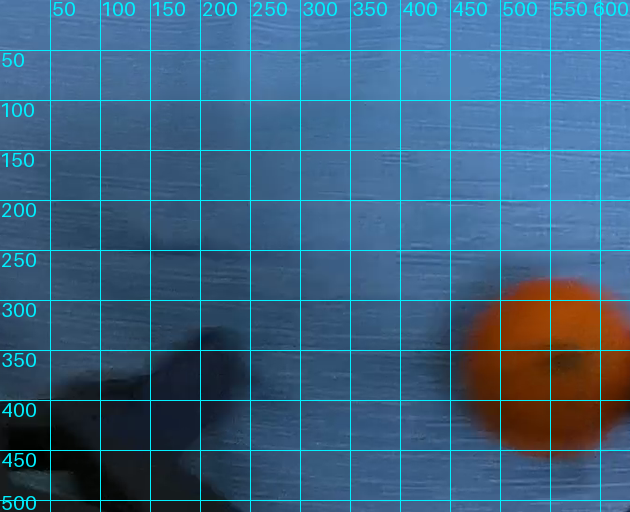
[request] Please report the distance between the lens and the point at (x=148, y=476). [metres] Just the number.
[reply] 0.078
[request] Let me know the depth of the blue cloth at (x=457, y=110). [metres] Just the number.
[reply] 0.165
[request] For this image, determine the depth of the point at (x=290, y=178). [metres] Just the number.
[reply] 0.167
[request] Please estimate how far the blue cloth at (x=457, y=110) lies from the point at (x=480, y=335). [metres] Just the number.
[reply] 0.058
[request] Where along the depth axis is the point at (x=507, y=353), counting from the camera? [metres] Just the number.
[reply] 0.134
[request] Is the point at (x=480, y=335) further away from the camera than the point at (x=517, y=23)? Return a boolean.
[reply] False
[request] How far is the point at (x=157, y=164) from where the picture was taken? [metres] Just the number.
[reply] 0.172
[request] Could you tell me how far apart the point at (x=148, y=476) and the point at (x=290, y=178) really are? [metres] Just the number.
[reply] 0.100
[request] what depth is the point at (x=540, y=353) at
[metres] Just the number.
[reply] 0.132
